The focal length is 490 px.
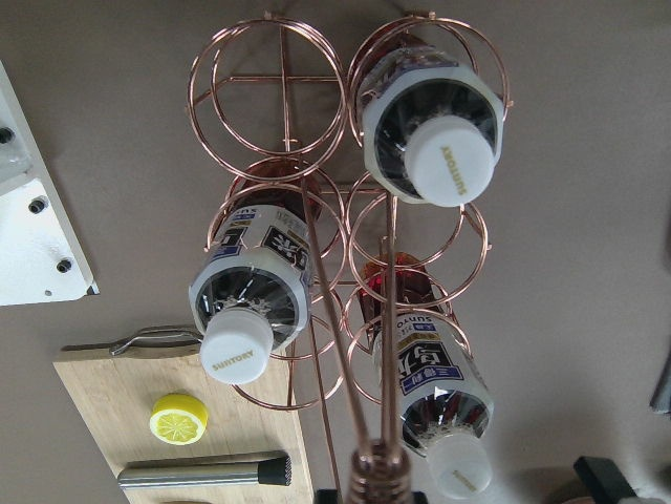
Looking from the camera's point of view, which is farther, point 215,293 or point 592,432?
point 592,432

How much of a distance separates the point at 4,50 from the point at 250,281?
0.887 ft

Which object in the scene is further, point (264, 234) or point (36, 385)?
point (36, 385)

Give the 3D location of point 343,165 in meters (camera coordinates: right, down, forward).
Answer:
(0.006, -0.073, 0.397)

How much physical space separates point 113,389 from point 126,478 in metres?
0.130

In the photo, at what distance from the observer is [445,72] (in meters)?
0.208

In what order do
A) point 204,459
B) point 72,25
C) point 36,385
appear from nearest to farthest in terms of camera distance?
point 72,25 < point 36,385 < point 204,459

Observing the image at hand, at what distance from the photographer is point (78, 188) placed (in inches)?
15.83

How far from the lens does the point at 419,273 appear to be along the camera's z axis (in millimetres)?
409

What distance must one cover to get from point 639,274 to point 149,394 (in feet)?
1.632

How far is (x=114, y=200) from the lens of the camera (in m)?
0.409

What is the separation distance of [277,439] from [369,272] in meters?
0.254

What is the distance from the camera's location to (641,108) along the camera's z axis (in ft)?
1.220

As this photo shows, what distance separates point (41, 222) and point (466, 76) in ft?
1.161

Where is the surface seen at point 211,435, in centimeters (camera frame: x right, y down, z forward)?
(-14.0, 20.2, 54.7)

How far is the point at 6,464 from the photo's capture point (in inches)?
23.29

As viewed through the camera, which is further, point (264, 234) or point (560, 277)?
point (560, 277)

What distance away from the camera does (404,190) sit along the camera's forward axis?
0.227 meters

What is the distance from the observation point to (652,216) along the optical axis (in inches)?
16.60

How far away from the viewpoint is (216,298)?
0.806 feet

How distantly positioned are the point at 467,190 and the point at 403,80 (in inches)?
2.43

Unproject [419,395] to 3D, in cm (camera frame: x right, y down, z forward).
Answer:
(4.7, 7.8, 27.2)

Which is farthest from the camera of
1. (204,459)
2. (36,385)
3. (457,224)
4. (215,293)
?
(204,459)
